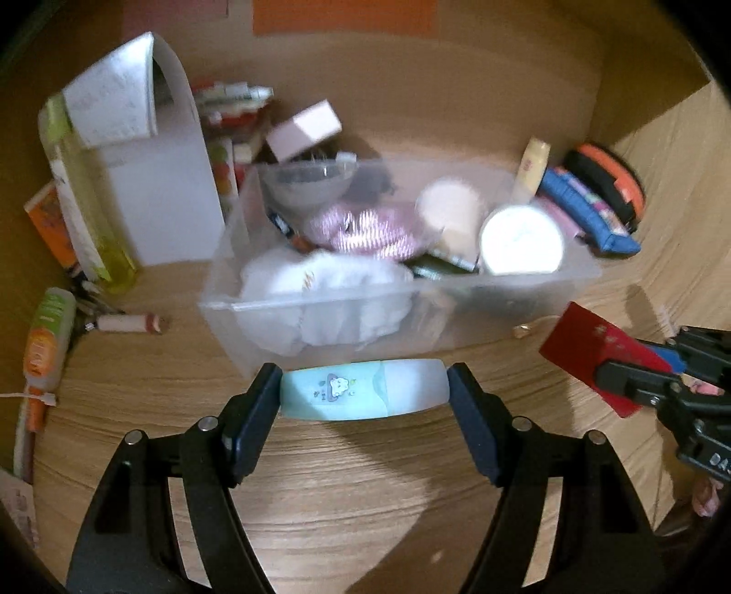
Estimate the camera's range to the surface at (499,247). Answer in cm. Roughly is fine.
From the viewpoint of this photo, the surface at (499,247) is 18 centimetres away.

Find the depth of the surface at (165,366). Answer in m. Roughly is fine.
In camera coordinates, the surface at (165,366) has a depth of 0.17 metres.

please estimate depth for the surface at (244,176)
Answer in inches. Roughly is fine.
Seen from the camera, the surface at (244,176) lies at a depth of 9 inches.

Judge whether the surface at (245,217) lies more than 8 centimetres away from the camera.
Yes.

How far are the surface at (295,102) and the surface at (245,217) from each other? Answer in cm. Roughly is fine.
Taking depth into account, the surface at (295,102) and the surface at (245,217) are 19 centimetres apart.

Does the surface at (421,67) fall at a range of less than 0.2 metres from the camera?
No.

